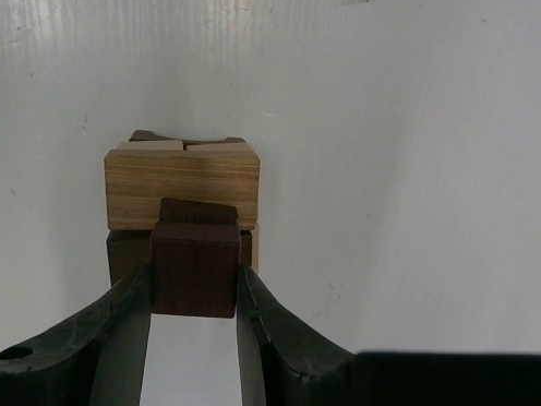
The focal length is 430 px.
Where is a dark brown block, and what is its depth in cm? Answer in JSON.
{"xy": [194, 258], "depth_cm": 14.9}
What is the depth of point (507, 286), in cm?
28.2
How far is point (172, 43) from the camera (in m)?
0.217
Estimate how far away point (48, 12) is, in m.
0.208
